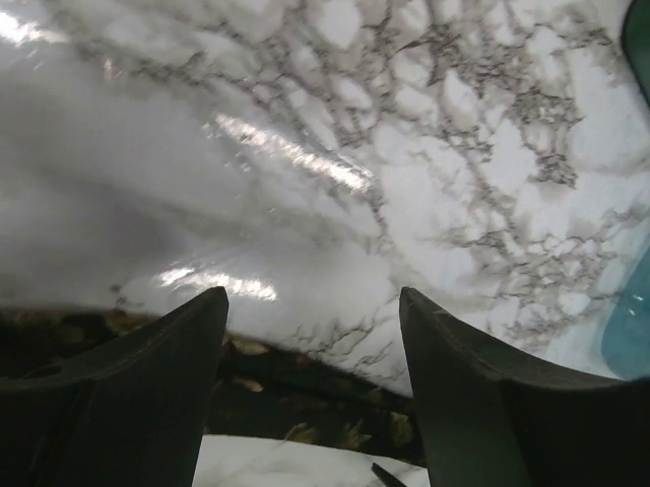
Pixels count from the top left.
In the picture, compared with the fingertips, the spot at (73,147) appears higher.
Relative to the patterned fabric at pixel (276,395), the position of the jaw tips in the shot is higher.
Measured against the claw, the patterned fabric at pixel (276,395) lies left.
